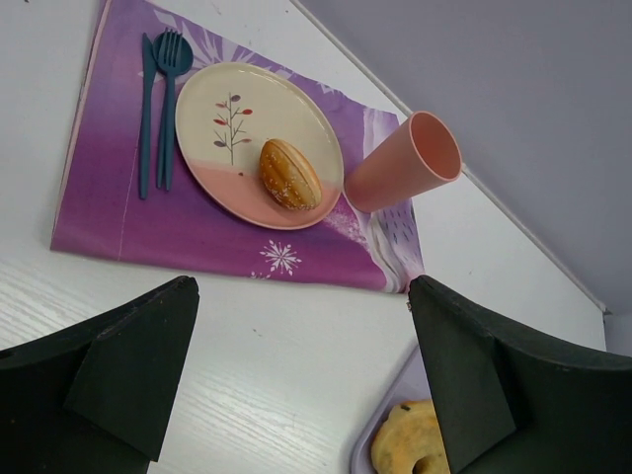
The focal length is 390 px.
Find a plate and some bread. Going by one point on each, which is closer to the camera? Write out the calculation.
Plate: at (235, 106), depth: about 42.9 cm
Bread: at (288, 175), depth: about 38.6 cm
Compare the depths: 38.6 < 42.9
Answer: bread
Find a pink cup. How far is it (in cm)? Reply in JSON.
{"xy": [418, 158], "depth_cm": 39.5}
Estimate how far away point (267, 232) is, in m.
0.40
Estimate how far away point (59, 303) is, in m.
0.28
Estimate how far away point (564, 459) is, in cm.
6.5
